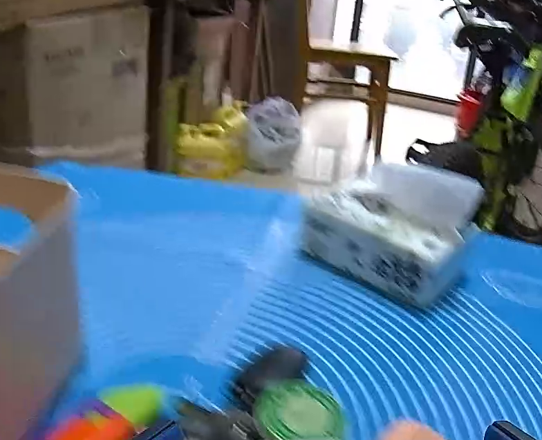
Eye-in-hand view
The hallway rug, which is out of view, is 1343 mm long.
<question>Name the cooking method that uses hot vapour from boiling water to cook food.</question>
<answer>Steaming</answer>
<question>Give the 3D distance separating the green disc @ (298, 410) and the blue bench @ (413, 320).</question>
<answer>0.15m</answer>
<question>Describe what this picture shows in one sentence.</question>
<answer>A blurry indoor view of a blue surface holding a tissue box, an open box and some small colourful items, with a chair, yellow containers and a bike-like object behind.</answer>
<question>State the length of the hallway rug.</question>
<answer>The hallway rug is 1343 mm long.</answer>
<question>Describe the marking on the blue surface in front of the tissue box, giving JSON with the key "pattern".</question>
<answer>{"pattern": "curved, evenly spaced pale lines"}</answer>
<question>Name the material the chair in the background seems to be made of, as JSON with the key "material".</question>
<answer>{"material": "wood"}</answer>
